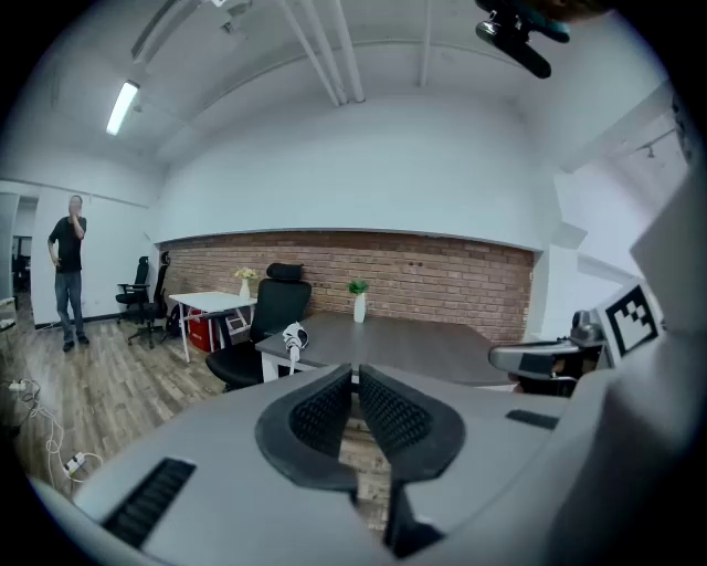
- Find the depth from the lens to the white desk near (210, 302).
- 1.21 meters
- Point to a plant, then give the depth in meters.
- (359, 302), 1.13 meters
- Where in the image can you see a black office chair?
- (270, 316)
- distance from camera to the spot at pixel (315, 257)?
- 1.44 meters
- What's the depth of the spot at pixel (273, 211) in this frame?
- 1.37 meters
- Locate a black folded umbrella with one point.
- Can't see any black folded umbrella
